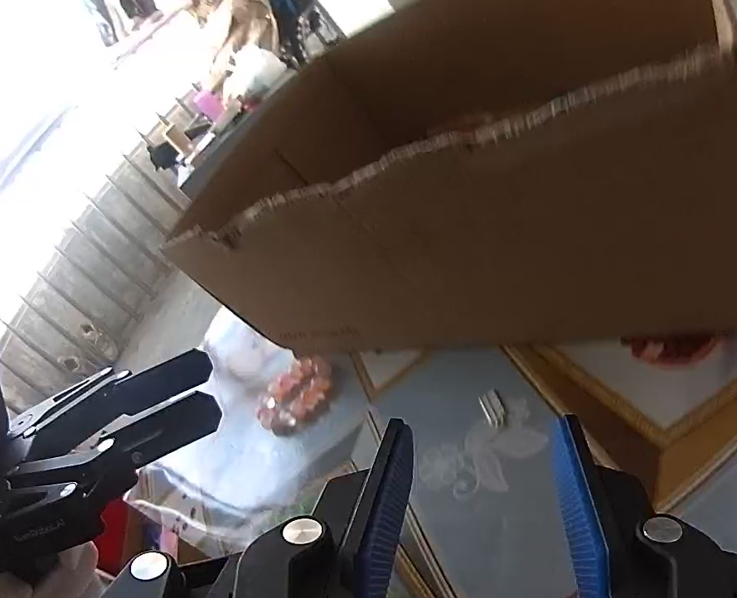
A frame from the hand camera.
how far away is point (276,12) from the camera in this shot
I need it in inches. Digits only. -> 75.3
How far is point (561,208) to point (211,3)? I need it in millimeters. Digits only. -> 2347
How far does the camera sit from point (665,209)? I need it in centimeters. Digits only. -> 12.1
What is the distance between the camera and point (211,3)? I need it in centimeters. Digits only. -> 193.4
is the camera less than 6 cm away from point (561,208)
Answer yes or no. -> No.
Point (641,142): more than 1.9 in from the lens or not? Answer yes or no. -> Yes.
